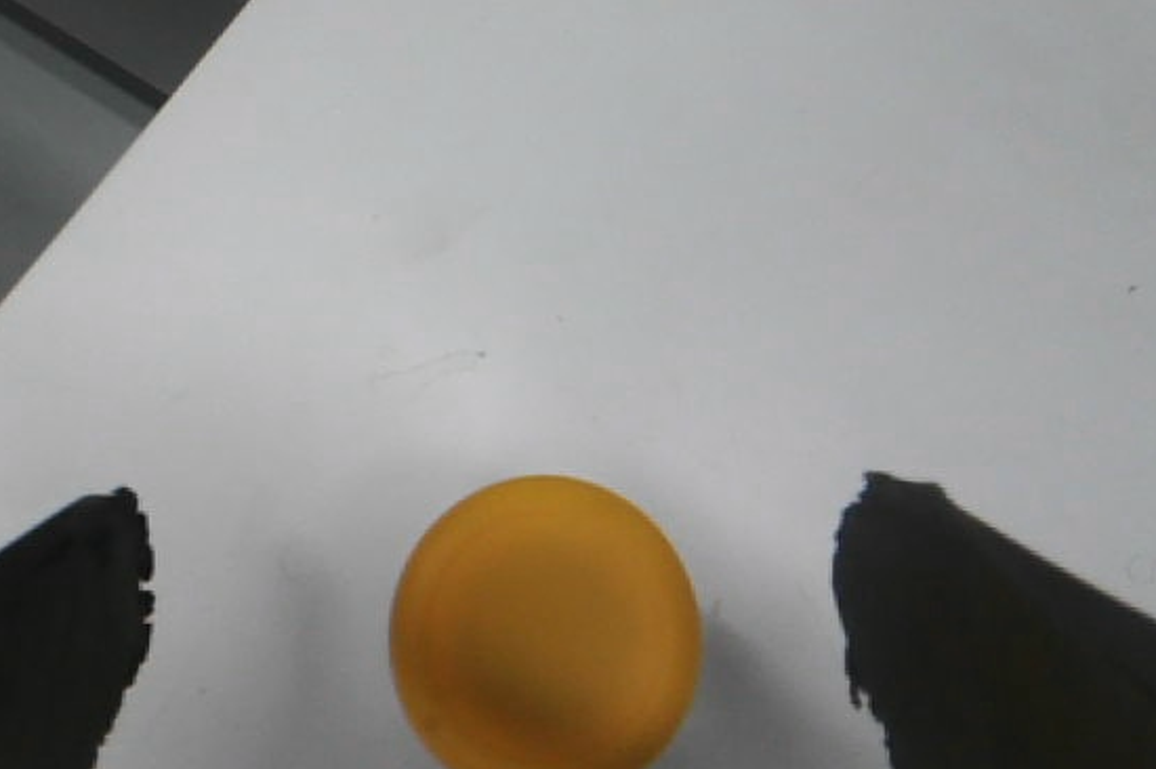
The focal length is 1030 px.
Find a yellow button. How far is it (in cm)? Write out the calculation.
Position in the image: (545, 627)
Edges: (391, 639), (698, 639)
Size in the image = 698 - 391 = 307 px
Real size ≈ 3.8 cm
Distance = focal length * real size / size in the image = 1030 * 3.8 / 307 = 12.7 cm
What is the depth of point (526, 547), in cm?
13.0
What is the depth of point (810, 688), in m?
0.196
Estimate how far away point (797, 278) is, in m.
0.221
